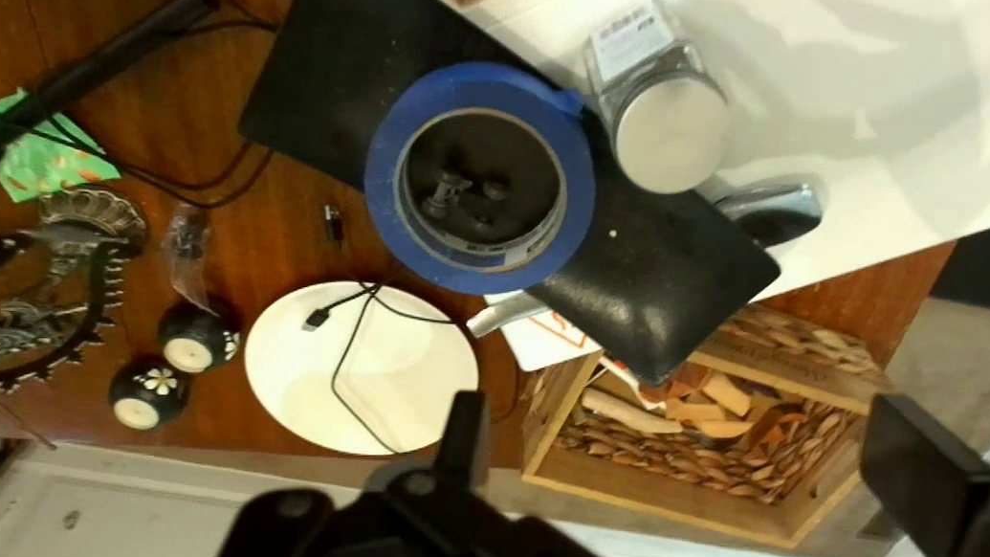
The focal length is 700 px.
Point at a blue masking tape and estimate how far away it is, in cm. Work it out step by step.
Location: (474, 84)
Opposite edges: (462, 63), (495, 291)
Apparent size = √((495 − 462)² + (291 − 63)²) = 230 px
Real size ≈ 10.8 cm
Depth = focal length × real size / apparent size = 700 × 10.8 / 230 = 32.9 cm
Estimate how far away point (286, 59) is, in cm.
30.8
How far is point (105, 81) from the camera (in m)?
0.533
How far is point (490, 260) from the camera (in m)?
0.357
